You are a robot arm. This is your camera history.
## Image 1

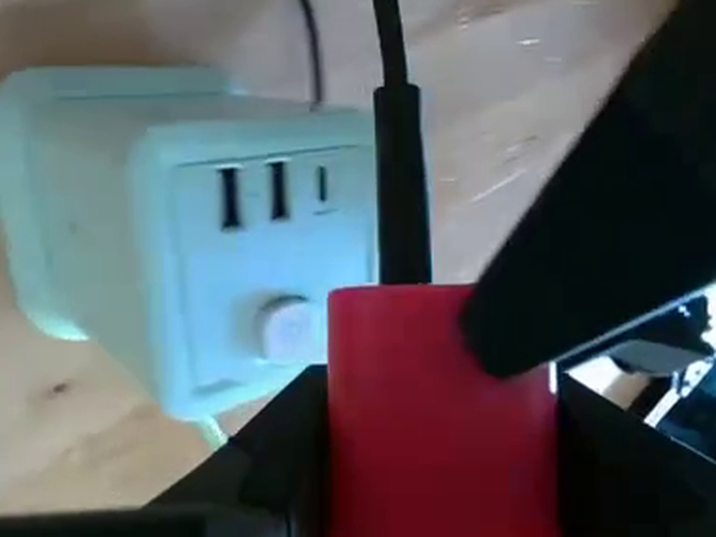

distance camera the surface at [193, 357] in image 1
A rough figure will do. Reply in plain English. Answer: Around 135 millimeters.
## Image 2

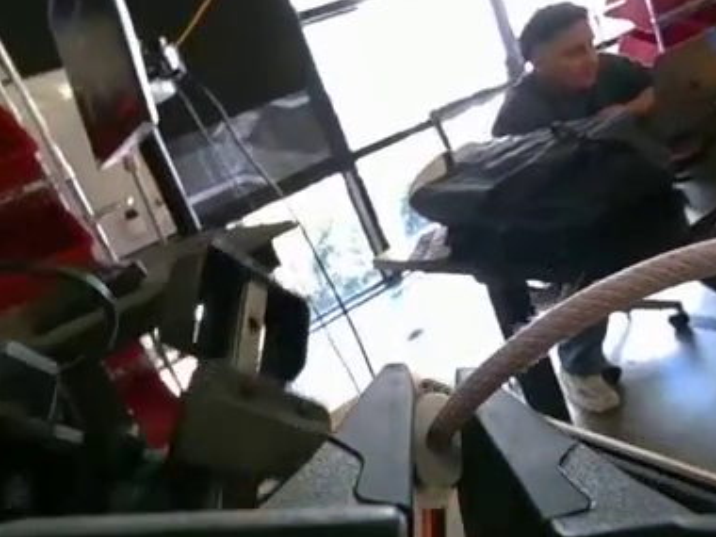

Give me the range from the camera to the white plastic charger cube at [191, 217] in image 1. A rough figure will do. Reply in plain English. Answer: Maybe 128 millimeters.
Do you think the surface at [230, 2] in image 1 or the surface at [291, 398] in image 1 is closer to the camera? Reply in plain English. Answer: The surface at [291, 398] in image 1 is the nearer one.
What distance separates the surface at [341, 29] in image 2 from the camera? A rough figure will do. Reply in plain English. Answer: 3396 millimeters, roughly.
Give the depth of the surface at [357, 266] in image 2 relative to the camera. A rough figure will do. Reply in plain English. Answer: Roughly 3486 millimeters.
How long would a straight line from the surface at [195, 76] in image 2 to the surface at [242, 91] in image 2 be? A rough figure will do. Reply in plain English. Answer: That's roughly 237 millimeters.
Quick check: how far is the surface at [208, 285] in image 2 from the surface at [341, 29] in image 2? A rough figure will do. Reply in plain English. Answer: Straight line: 3455 millimeters.
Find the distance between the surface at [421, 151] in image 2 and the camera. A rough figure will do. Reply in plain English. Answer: Somewhere near 3560 millimeters.
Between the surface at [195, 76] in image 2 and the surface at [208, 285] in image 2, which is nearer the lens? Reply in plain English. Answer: The surface at [208, 285] in image 2 is closer to the camera.
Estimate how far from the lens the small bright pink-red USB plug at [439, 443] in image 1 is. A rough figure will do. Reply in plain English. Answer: Around 81 millimeters.
